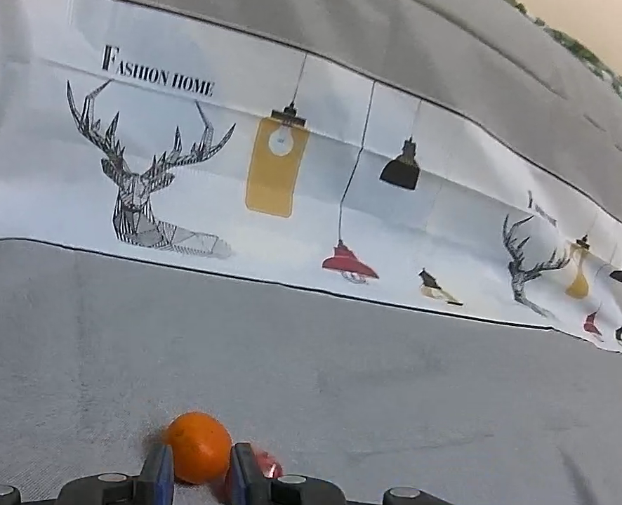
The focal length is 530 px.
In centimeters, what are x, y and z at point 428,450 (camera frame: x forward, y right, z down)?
(37.6, 9.5, 14.7)

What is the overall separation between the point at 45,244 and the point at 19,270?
5.1 centimetres

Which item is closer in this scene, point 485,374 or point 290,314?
point 290,314

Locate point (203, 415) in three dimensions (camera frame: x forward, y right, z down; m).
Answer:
(0.264, -0.056, 0.087)

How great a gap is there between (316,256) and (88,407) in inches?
14.73

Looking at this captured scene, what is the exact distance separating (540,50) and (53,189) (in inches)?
28.88

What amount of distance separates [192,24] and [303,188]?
23.1cm

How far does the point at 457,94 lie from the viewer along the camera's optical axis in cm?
67.5

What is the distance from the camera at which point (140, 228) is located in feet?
1.622

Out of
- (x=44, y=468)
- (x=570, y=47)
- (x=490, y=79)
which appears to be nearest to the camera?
(x=44, y=468)

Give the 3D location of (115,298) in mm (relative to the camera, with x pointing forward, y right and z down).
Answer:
(374, -147, 33)

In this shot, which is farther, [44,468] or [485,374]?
[485,374]

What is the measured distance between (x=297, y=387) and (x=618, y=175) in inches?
33.31

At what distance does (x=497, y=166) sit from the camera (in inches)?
28.56

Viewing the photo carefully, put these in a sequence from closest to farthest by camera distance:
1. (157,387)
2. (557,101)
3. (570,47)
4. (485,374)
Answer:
(157,387) → (485,374) → (557,101) → (570,47)

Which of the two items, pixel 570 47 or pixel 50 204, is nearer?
pixel 50 204

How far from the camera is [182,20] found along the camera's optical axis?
1.686ft

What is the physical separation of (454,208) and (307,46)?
0.301 metres

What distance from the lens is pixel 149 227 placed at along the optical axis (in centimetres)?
50.4

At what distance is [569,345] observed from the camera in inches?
30.26

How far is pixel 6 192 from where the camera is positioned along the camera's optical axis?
0.437 m

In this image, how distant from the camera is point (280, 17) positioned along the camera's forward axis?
0.557 metres

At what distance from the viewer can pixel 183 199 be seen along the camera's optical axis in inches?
21.58
